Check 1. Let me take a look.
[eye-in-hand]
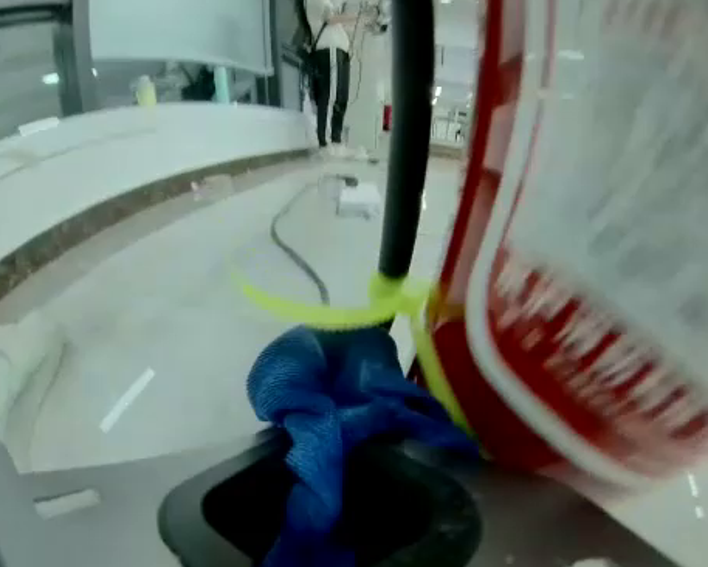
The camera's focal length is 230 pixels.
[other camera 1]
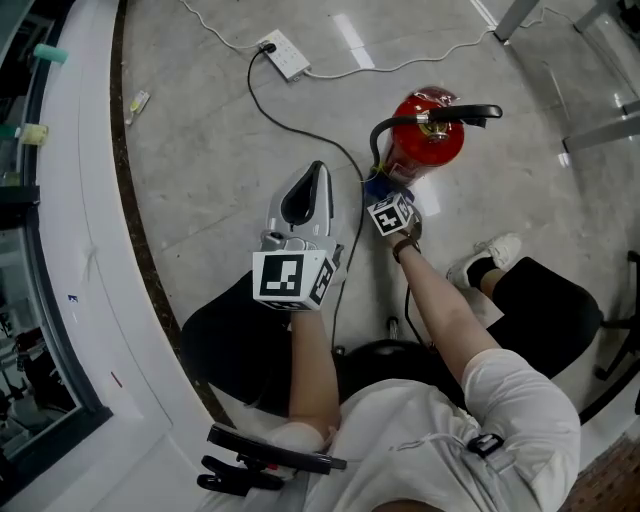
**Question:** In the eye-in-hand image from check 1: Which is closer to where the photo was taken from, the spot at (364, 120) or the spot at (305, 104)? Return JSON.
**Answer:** {"answer": "spot at (305, 104)"}

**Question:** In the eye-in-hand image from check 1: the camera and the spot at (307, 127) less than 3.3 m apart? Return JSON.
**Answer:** {"answer": true}

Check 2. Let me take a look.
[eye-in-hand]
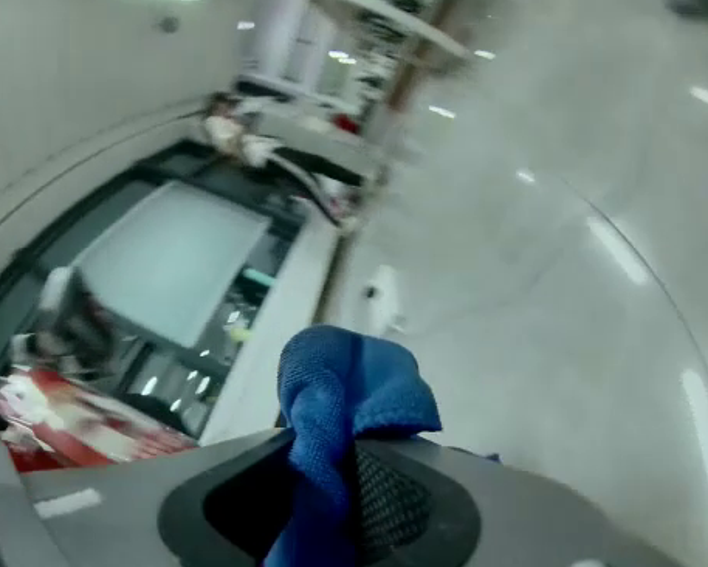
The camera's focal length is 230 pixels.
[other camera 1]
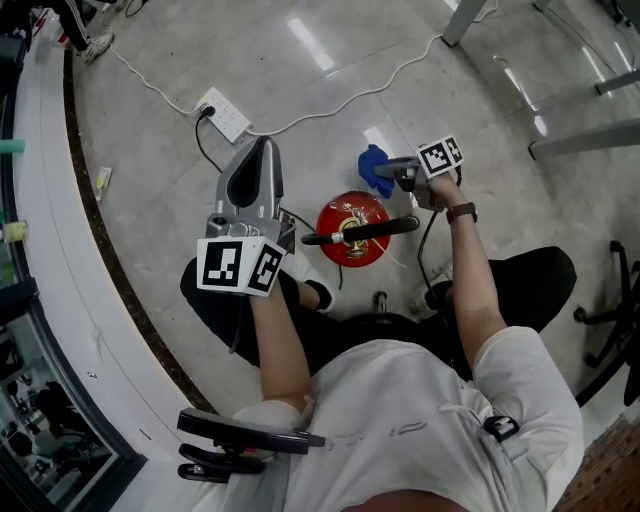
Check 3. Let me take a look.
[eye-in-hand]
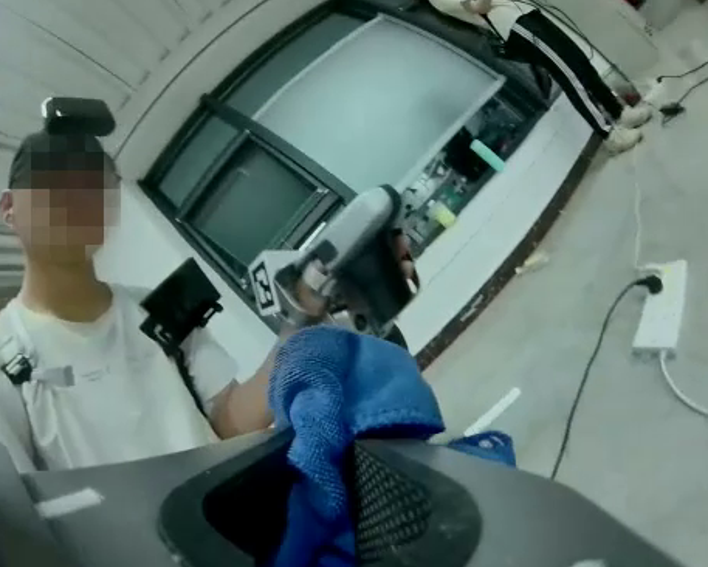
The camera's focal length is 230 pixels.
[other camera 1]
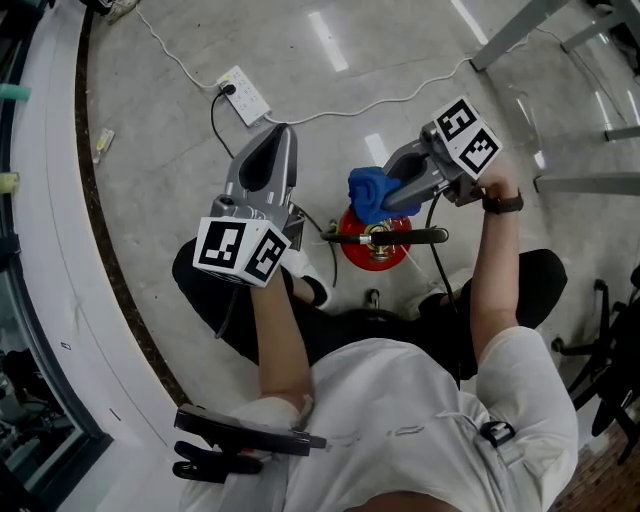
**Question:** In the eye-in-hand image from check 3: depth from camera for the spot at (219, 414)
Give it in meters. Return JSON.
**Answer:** {"answer_m": 0.29}

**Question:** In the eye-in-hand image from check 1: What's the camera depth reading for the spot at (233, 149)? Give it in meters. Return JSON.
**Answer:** {"answer_m": 1.06}

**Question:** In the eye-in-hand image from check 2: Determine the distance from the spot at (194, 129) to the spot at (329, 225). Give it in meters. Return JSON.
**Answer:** {"answer_m": 2.42}

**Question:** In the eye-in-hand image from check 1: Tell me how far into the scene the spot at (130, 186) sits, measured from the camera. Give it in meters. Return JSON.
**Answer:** {"answer_m": 0.59}

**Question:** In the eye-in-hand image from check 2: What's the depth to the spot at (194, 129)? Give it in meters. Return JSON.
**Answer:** {"answer_m": 2.46}

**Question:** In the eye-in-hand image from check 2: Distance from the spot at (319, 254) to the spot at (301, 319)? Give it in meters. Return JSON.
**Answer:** {"answer_m": 0.63}

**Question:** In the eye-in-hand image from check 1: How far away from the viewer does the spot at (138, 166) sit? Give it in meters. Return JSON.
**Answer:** {"answer_m": 0.60}

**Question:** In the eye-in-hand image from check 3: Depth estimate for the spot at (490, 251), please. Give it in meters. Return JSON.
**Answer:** {"answer_m": 1.05}

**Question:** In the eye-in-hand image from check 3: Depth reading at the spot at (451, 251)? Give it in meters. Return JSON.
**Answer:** {"answer_m": 1.08}

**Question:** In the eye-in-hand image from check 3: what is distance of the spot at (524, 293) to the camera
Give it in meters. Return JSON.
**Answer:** {"answer_m": 0.86}

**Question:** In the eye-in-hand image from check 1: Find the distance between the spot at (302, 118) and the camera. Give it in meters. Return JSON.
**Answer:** {"answer_m": 1.73}

